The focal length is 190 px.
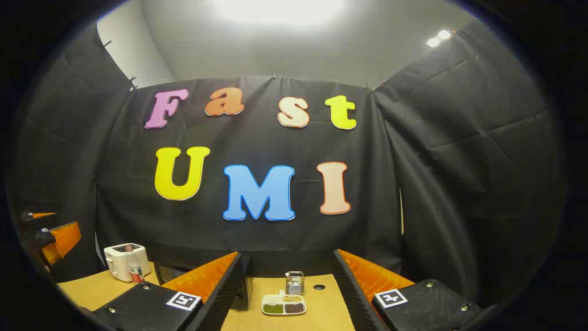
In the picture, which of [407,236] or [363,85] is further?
[363,85]

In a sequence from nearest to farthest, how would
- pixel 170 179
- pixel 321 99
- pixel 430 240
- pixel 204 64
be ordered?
1. pixel 430 240
2. pixel 170 179
3. pixel 321 99
4. pixel 204 64

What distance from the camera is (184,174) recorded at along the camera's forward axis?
0.80 m

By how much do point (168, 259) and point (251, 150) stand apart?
2.639ft

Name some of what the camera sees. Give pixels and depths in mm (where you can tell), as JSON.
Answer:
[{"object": "small metal holder", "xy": [294, 281], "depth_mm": 586}, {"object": "small red bottle", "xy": [135, 272]}]

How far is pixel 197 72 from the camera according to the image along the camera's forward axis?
6.550 feet

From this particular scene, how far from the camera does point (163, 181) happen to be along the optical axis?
0.77 meters

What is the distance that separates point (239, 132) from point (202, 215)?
1.668 ft

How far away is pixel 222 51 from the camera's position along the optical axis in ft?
5.59

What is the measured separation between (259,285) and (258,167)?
2.082 ft

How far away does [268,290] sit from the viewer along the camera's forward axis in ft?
1.94

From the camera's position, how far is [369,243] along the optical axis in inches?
31.87

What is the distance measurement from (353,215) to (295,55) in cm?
195.0

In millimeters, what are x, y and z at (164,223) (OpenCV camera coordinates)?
(-659, 325, 714)

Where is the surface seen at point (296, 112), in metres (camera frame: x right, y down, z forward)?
(0.015, -0.341, 0.997)

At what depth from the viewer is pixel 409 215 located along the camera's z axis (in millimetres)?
784

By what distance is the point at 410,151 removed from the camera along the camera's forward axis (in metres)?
0.86

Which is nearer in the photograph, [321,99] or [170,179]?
[170,179]
